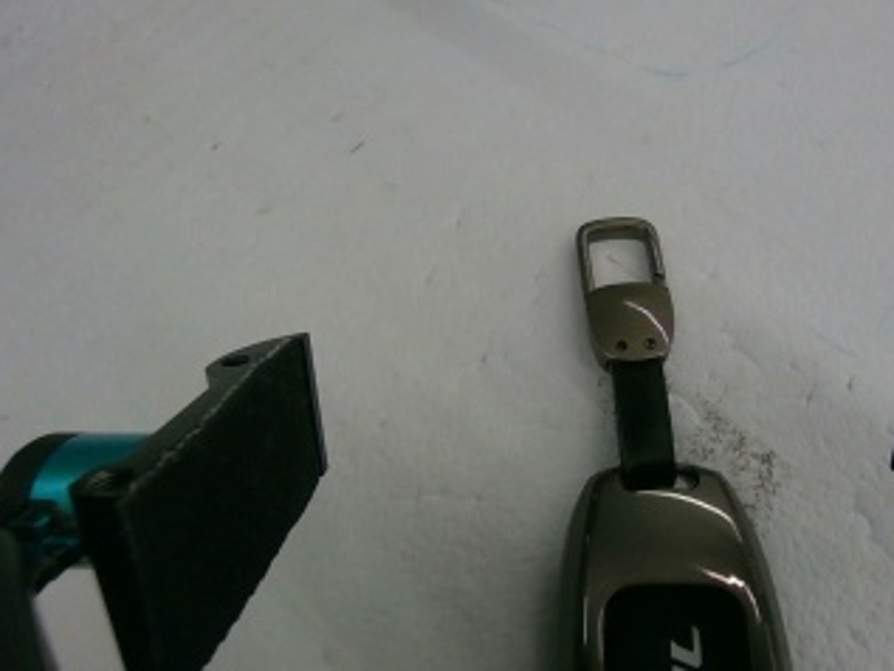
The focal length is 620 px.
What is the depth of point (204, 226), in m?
0.172
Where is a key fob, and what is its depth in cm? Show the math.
Location: (672, 607)
Edge pixels: (565, 569), (765, 569)
Size in pixels = 765 - 565 = 200 px
Physical size: about 3.6 cm
Depth = focal length * physical size / size in pixels = 620 * 3.6 / 200 = 11.2 cm
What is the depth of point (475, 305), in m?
0.157
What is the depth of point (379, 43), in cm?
20.3
